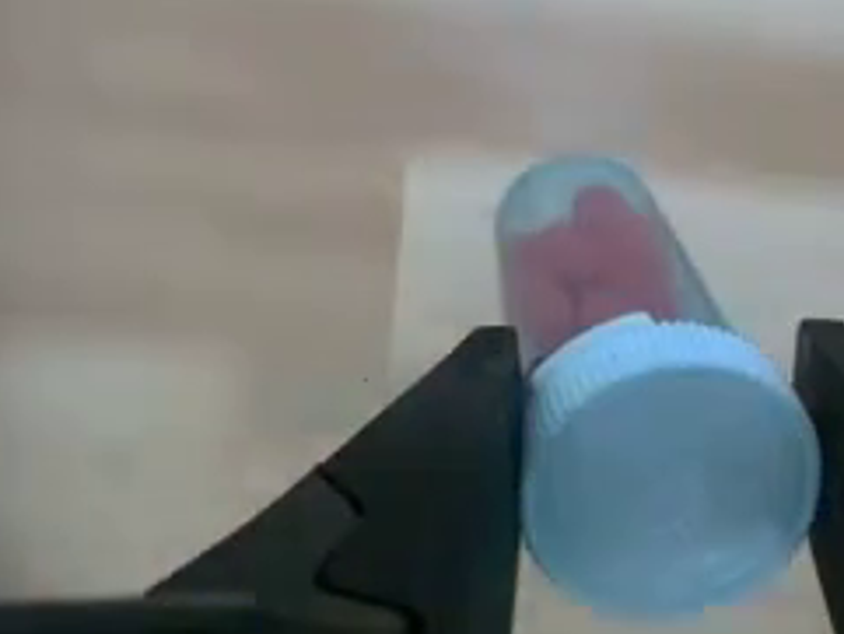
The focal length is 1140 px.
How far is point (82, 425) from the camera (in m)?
0.234
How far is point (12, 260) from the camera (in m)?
0.235
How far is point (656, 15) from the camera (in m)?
0.248
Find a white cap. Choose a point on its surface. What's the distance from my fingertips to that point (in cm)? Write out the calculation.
Where the fingertips would meet: pixel (651, 381), depth ≈ 11.0 cm
White cap: pixel (670, 436), depth ≈ 9.4 cm
Ahead = object depth - fingertip depth = 9.4 - 11.0 = -1.6 cm
Right of the fingertips ≈ 0.0 cm
Down from the fingertips ≈ 0.2 cm
Straight-line distance = √(ahead² + right² + down²) = √((-1.6)² + 0.0² + 0.2²) = 1.6 cm
